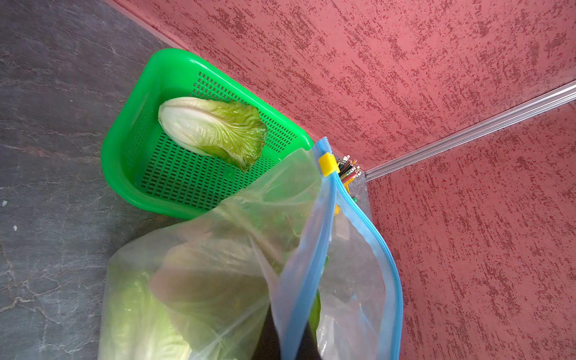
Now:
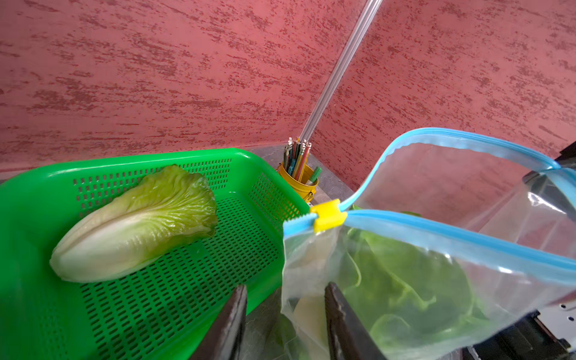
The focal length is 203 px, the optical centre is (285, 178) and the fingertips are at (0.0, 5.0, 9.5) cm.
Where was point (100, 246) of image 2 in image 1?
[184, 118]
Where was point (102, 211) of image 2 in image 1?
[199, 101]
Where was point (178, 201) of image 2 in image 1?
[240, 131]
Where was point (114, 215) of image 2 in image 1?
[203, 108]
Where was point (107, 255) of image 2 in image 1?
[184, 126]
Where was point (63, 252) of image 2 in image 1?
[168, 106]
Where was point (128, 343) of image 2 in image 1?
[160, 181]
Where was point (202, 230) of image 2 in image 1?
[240, 161]
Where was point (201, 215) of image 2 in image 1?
[246, 152]
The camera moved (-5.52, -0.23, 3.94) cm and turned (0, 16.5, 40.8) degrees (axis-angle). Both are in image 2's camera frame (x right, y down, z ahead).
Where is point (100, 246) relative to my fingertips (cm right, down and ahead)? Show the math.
In image 1: (184, 118)
Lens distortion: small, but non-square pixels can throw off triangulation
Estimated depth: about 22.6 cm
Right of the camera: about -20.7 cm
Down from the camera: about 7.1 cm
From the fingertips = (right, down, depth) - fingertips = (-20.7, 7.1, 22.6) - (0.0, 5.0, 9.5) = (-20.7, 2.1, 13.1) cm
Between the fingers? no
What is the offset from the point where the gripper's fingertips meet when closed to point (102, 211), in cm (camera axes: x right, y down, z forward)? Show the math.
In image 1: (199, 101)
Lens distortion: small, but non-square pixels can throw off triangulation
Estimated depth: about 24.3 cm
Right of the camera: about -22.1 cm
Down from the camera: about 3.8 cm
From the fingertips = (right, down, depth) - fingertips = (-22.1, 3.8, 24.3) - (0.0, 5.0, 9.5) = (-22.1, -1.2, 14.8) cm
Between the fingers? no
